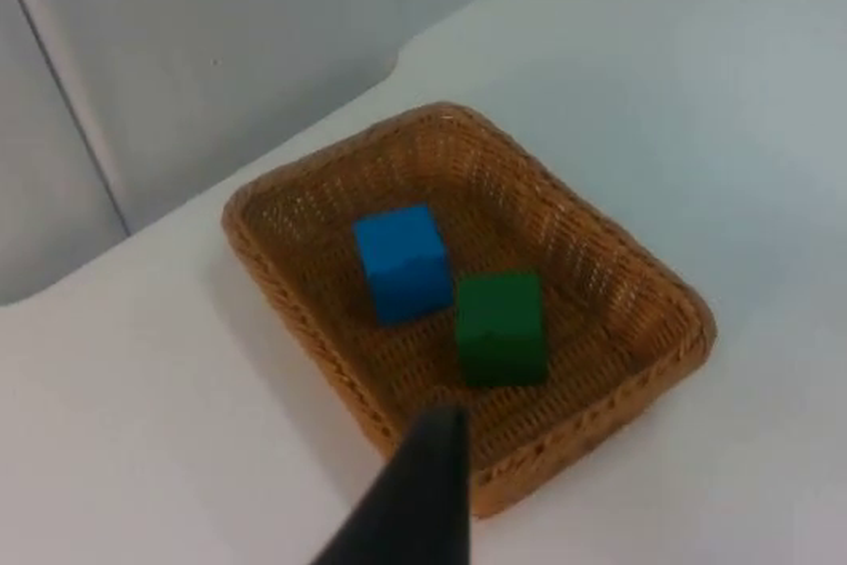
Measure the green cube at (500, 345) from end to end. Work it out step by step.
True size ≈ 6.5 cm
Edges: (495, 275), (504, 385)
Apparent size = √((504 − 495)² + (385 − 275)²) = 110 px
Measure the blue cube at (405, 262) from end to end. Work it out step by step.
True size ≈ 7.0 cm
Edges: (390, 210), (420, 315)
Apparent size = √((420 − 390)² + (315 − 210)²) = 109 px
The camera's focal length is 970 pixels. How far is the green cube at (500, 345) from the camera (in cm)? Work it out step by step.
Depth = focal length × true size ÷ apparent size = 970 × 6.5 ÷ 110 = 57.3 cm
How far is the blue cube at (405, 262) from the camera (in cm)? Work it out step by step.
Depth = focal length × true size ÷ apparent size = 970 × 7.0 ÷ 109 = 62.3 cm
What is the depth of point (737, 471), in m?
0.545
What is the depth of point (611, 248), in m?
0.595
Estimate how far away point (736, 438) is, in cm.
56.1
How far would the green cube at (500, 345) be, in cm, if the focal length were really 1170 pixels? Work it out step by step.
Depth = focal length × true size ÷ apparent size = 1170 × 6.5 ÷ 110 = 69.1 cm
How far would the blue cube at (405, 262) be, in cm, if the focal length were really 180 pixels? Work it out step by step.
Depth = focal length × true size ÷ apparent size = 180 × 7.0 ÷ 109 = 11.6 cm
